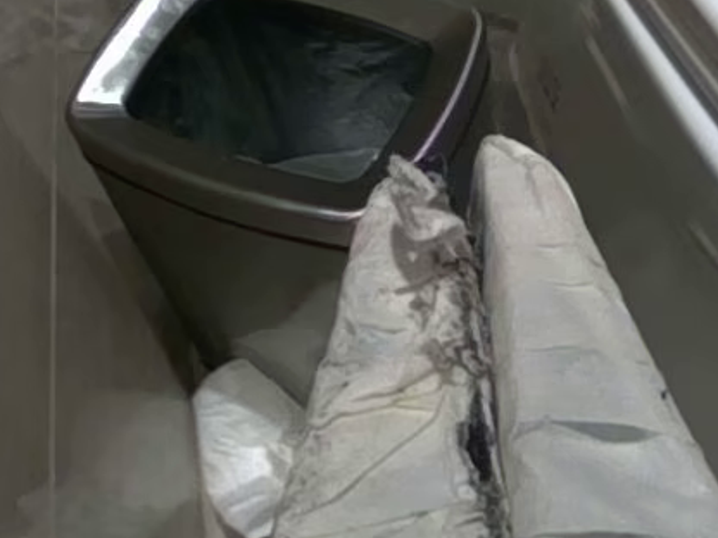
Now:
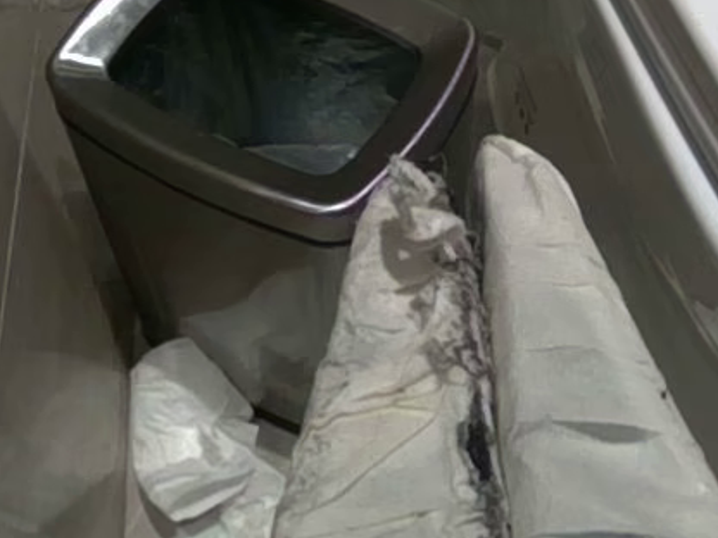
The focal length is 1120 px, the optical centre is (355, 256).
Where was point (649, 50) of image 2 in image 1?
[650, 14]
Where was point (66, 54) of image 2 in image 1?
[83, 97]
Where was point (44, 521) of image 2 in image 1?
out of view
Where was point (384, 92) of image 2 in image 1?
[400, 90]
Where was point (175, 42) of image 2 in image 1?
[190, 70]
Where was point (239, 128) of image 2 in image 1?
[265, 145]
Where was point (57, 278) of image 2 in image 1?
[105, 317]
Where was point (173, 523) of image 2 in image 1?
out of view
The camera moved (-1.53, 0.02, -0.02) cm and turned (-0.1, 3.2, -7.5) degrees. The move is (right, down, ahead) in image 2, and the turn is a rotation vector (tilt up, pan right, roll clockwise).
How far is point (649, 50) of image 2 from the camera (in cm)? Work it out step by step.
Same point in image 1: (650, 14)
Lens distortion: small
With the camera's turn undone = (650, 14) rotated by (0.1, -3.2, 7.5) degrees = (613, 51)
Disparity in x = 613 - 649 = -36 px
Pixels from centre = 613 - 355 = 258 px
Depth = (focal length * move right - pixels from centre * move ahead) / disparity = (1120 * (-1.53) - 258 * (-0.02)) / (-36) = (-1713.6 - (-5.16)) / (-36) = -1708.44 / (-36) = 47.5 cm
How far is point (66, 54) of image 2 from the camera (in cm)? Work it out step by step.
Same point in image 1: (83, 97)
Lens distortion: small
With the camera's turn undone = (83, 97) rotated by (0.1, -3.2, 7.5) degrees = (40, 54)
Disparity in x = 40 - 66 = -26 px
Pixels from centre = 40 - 355 = -315 px
Depth = (focal length * move right - pixels from centre * move ahead) / disparity = (1120 * (-1.53) - (-315) * (-0.02)) / (-26) = (-1713.6 - 6.3) / (-26) = -1719.9 / (-26) = 66.2 cm
